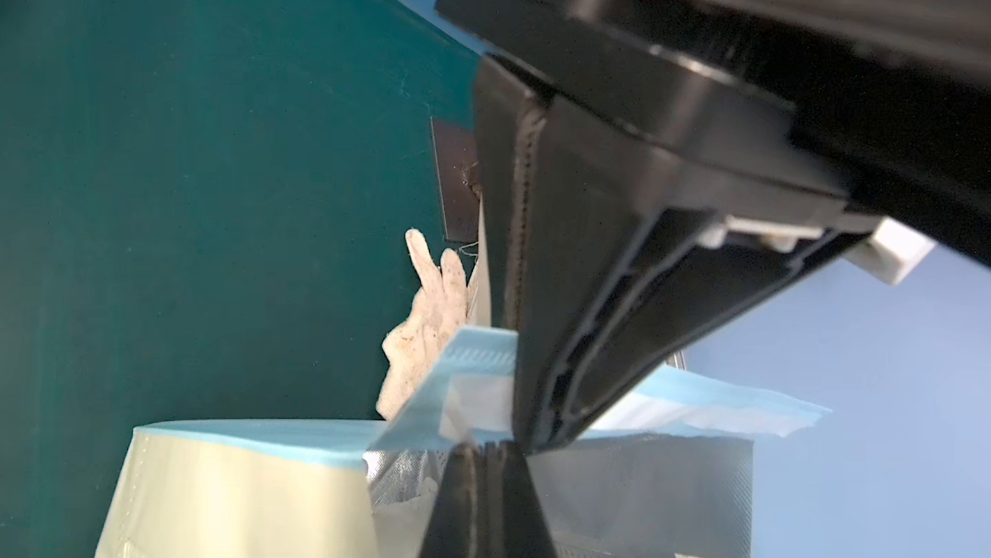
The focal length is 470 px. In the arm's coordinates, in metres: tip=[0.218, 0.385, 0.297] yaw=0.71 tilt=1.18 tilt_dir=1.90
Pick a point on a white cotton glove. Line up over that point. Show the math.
White cotton glove: pixel (416, 341)
Spot straight below the gripper: (145, 510)
Gap right in the picture ≈ 0.175 m
Gap up in the picture ≈ 0.129 m
Picture right, in the arm's axes = (cos(yaw), sin(yaw)) = (cos(0.71), sin(0.71)) = (0.758, 0.652)
Picture up, in the arm's axes = (-sin(yaw), cos(yaw)) = (-0.652, 0.758)
Move = gap right × picture right + gap up × picture up = 0.175 × (0.758, 0.652) + 0.129 × (-0.652, 0.758) = (0.049, 0.212) m
New position = tip + move = (0.218, 0.385) + (0.049, 0.212) = (0.267, 0.597) m
Length of the move = √(0.049² + 0.212²) = 0.218 m
Lined up before moving (within 0.02 m)? 0.218 ≥ 0.02, so no
